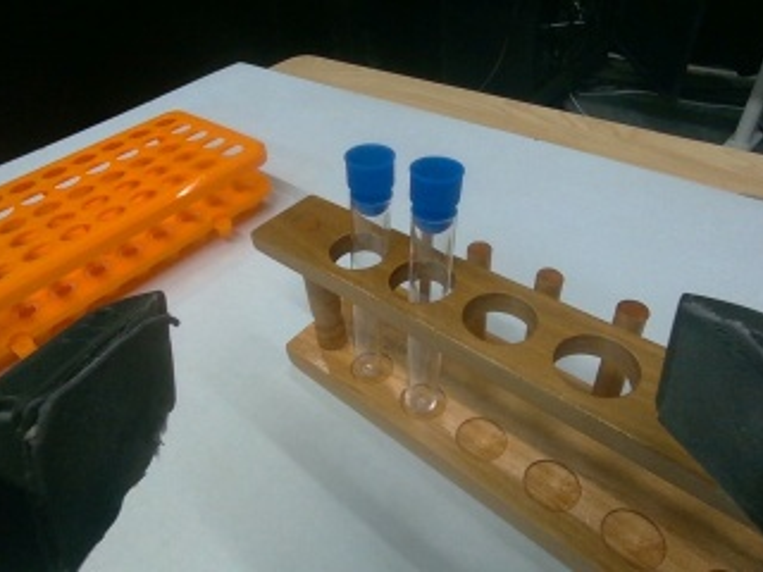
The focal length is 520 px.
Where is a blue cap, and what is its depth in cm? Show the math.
Position in the image: (368, 158)
Edges: (369, 144), (369, 215)
Apparent size = 215 - 144 = 71 px
Real size ≈ 2.3 cm
Distance = focal length * real size / apparent size = 520 * 2.3 / 71 = 16.8 cm
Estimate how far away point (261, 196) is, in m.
0.37
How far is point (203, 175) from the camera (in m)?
0.33
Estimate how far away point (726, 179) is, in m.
0.38
